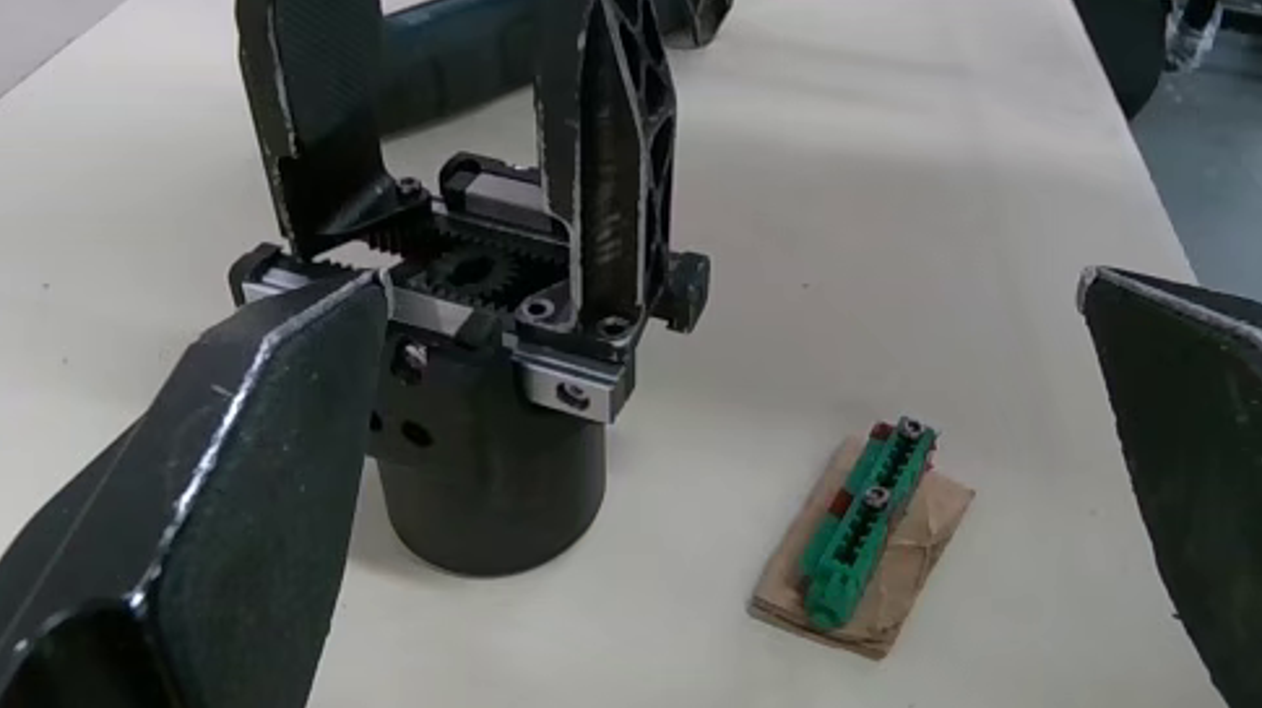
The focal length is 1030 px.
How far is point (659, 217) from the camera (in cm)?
17.0
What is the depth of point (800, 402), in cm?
24.7
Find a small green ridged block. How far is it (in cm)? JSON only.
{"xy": [852, 534], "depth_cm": 19.9}
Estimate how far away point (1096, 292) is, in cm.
9.6
